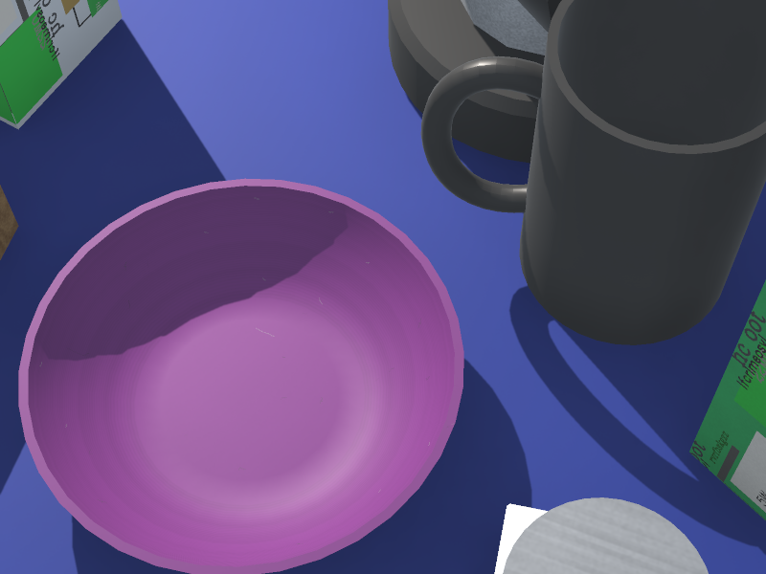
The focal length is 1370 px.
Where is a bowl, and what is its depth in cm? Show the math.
Pixel: (240, 377)
Edge pixels: (19, 376), (462, 376)
Size in the image = 462 - 19 = 443 px
Actual size ~ 14.1 cm
Distance from the camera = focal length * actual size / size in the image = 1370 * 14.1 / 443 = 43.6 cm
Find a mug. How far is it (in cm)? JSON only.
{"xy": [611, 190], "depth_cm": 40.0}
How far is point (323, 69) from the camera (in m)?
0.536
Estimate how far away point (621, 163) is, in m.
0.387
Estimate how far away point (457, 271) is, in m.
0.489
